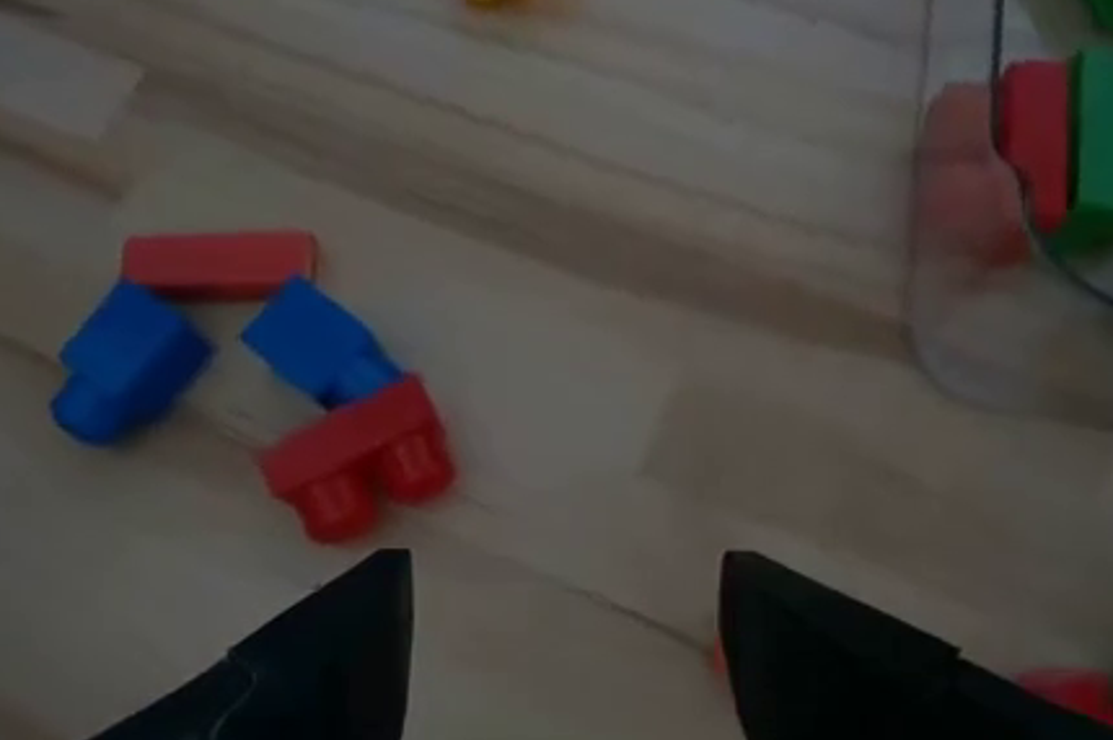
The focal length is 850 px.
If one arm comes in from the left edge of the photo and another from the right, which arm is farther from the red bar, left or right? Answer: right
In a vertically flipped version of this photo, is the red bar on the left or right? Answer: left
